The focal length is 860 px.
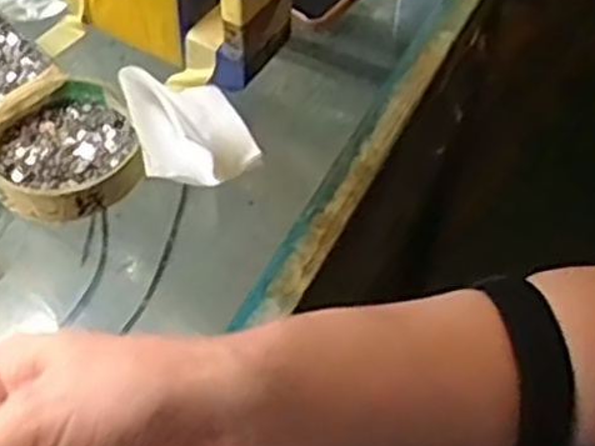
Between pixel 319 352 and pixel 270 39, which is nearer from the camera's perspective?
pixel 319 352

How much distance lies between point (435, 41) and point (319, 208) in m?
0.147

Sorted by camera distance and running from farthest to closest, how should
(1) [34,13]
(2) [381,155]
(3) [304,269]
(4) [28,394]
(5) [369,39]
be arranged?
1. (5) [369,39]
2. (1) [34,13]
3. (2) [381,155]
4. (3) [304,269]
5. (4) [28,394]

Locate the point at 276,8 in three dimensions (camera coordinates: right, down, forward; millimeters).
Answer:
(-11, -116, 461)

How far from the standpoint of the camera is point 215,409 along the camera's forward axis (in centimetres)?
28.5

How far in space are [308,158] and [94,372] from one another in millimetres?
620

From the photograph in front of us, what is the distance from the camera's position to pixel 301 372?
302 mm

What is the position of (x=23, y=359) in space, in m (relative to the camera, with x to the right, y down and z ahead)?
(-0.096, 0.048, 0.299)

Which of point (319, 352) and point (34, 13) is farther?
point (34, 13)

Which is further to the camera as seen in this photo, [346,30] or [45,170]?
[346,30]

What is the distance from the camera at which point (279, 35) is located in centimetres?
46.9

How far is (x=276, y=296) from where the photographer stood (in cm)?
41.4

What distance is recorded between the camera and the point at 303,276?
0.422m

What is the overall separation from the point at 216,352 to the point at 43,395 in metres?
0.058

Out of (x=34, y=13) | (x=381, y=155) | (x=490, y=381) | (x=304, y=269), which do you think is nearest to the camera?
(x=490, y=381)

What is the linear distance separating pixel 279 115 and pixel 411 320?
523 mm

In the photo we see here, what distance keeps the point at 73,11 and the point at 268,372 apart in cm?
30.4

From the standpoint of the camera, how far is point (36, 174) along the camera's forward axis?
1.447ft

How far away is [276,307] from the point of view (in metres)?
0.408

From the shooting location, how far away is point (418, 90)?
1.610 ft

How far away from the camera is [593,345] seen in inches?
13.30

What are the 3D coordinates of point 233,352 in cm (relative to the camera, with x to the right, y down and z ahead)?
(-2.2, 4.4, 29.5)

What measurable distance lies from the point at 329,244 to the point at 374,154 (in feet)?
0.215
